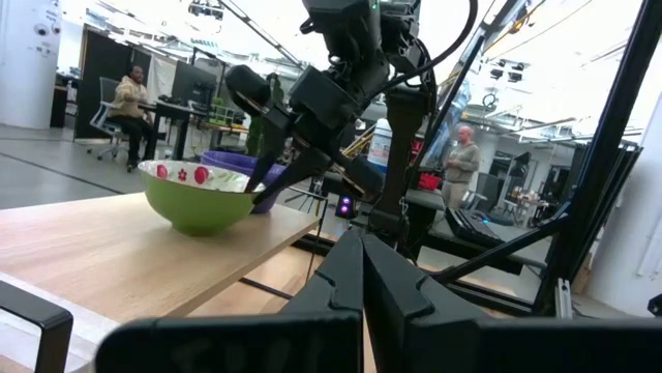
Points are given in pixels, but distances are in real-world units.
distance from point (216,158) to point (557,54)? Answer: 4085 mm
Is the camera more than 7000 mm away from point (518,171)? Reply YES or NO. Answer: NO
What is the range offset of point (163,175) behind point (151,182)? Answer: 56 mm
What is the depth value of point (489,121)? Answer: 3723 mm
